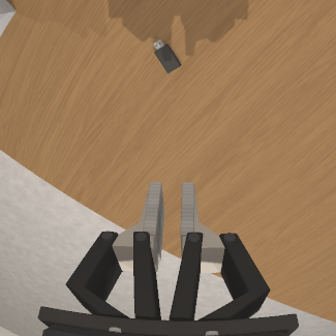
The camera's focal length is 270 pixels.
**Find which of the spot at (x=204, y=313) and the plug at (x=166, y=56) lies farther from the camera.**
the spot at (x=204, y=313)

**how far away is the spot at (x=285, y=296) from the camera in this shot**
44.9 centimetres

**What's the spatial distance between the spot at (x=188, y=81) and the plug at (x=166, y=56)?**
3.2 centimetres

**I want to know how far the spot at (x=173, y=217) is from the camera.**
34.5 centimetres

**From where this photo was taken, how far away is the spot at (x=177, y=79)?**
24.2 centimetres

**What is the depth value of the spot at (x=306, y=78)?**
22.3 centimetres

